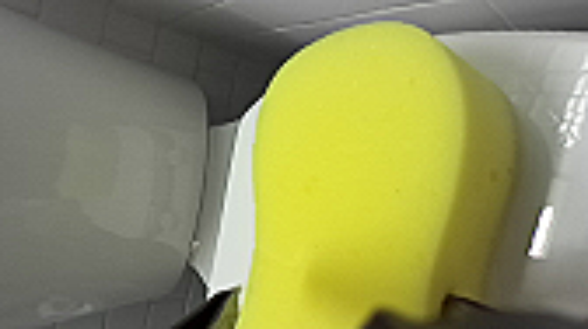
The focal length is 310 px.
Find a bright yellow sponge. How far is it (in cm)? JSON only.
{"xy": [383, 166], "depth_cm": 11.7}
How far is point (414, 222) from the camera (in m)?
0.106
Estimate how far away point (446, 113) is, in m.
0.103
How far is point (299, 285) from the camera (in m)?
0.142
